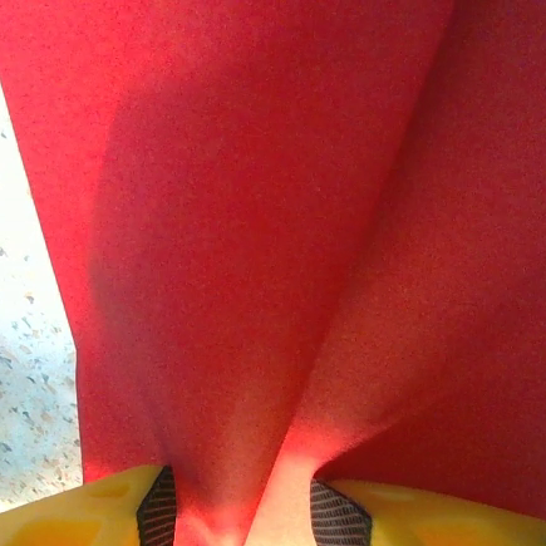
Operator: Along the gripper's own up/down axis, how far is the red paper at 259,226 from the gripper's pointing line? [centimeters] Round it.
Robot: up by 5 centimetres
